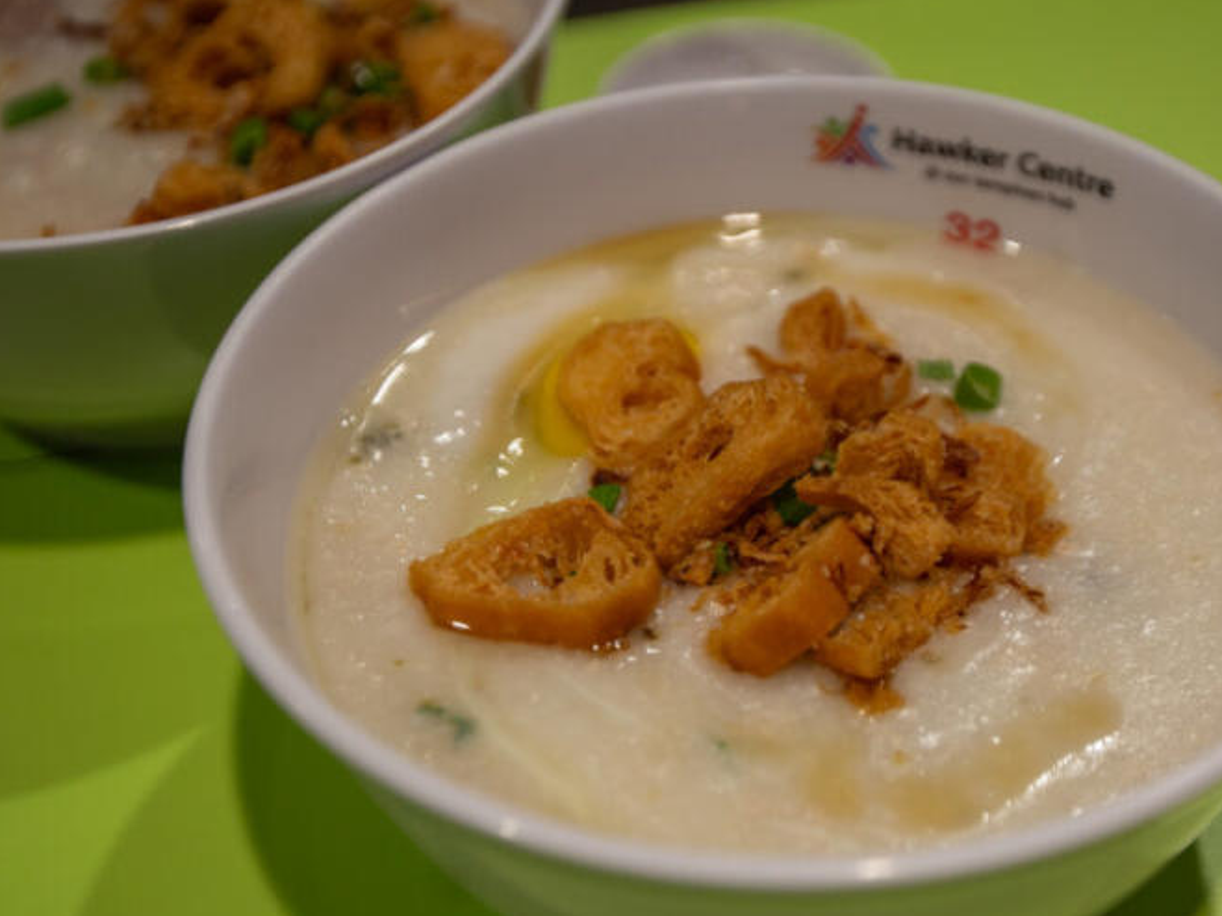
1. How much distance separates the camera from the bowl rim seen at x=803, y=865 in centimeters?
~30.7 cm.
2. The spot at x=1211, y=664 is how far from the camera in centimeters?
~36.5 cm.
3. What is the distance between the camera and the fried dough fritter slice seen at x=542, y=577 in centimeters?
~38.4 cm.
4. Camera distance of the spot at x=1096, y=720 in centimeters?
~36.0 cm.
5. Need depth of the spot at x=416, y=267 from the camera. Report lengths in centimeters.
~42.8 cm.
